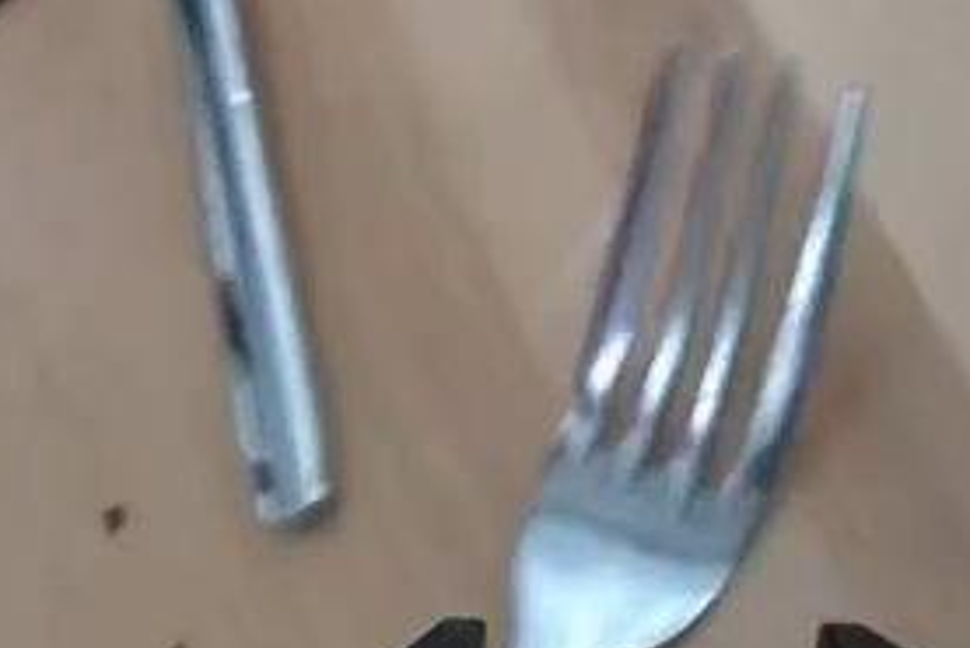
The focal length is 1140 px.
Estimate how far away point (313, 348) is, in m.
0.164
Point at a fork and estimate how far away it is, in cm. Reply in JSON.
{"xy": [625, 572], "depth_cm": 13.5}
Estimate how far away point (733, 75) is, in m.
0.155
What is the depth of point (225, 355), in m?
0.168
